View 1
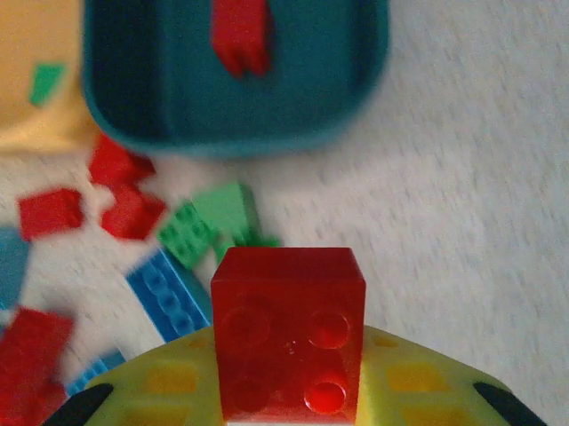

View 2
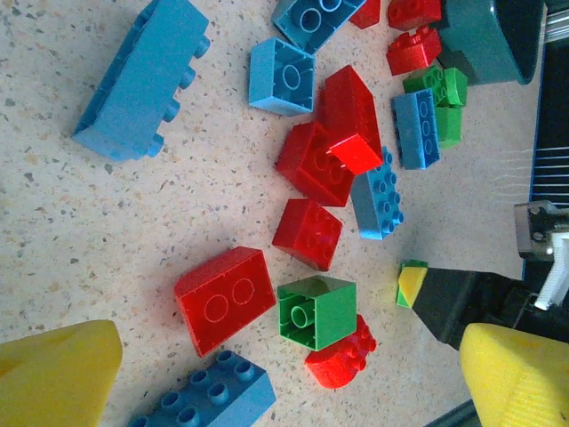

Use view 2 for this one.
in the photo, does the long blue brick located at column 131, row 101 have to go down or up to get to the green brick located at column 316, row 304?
Down.
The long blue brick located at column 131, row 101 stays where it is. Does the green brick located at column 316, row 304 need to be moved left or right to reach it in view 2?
Left.
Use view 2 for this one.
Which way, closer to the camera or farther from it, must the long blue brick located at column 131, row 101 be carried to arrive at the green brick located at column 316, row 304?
Farther.
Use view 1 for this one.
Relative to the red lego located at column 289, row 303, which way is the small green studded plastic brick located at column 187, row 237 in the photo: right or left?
Left.
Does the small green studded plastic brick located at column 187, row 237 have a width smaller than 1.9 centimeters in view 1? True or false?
False.
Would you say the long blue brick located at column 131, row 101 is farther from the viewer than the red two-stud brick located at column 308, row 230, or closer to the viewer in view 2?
Closer.
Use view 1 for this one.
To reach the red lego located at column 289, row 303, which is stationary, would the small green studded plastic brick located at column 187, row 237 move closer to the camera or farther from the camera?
Closer.
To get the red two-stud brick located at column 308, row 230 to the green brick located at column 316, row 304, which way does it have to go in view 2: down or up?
Down.
